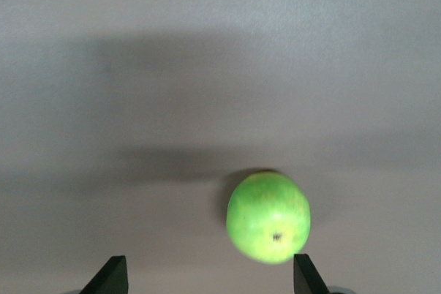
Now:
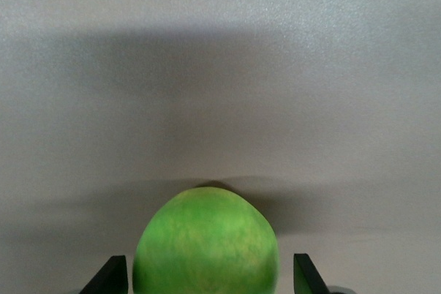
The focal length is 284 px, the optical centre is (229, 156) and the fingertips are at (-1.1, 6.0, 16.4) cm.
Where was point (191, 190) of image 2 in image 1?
[258, 173]
